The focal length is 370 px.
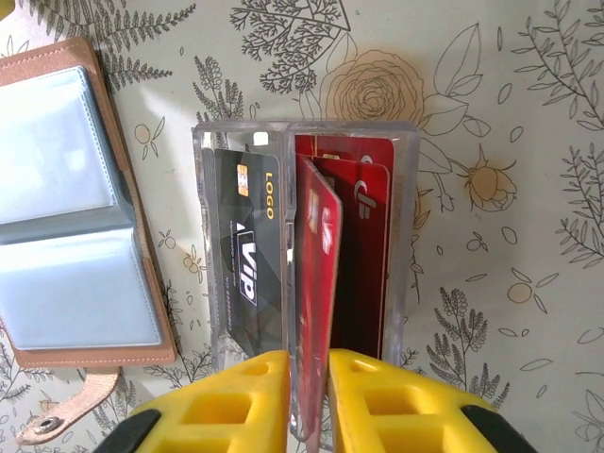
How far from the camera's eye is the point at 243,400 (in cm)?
7.1

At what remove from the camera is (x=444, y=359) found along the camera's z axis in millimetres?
167

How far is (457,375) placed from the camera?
16.8 cm

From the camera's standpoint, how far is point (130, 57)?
0.159 m

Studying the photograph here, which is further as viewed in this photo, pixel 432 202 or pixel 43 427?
pixel 43 427

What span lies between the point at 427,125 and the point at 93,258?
164mm

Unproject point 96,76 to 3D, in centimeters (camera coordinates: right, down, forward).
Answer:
(-9.0, -6.5, 15.8)

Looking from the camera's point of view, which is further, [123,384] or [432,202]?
[123,384]

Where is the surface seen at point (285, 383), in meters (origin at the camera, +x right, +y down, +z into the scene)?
(-0.004, 0.034, 0.079)

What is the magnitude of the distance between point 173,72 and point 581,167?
167 millimetres

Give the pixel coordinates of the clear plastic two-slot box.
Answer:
[401, 236]

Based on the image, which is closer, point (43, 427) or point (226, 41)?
point (226, 41)

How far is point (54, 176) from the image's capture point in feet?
0.557

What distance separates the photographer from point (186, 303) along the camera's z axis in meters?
0.187

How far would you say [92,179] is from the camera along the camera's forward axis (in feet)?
0.545

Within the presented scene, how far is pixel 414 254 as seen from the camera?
0.514ft

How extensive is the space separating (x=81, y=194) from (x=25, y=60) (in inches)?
2.53

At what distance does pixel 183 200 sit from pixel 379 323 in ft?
0.367
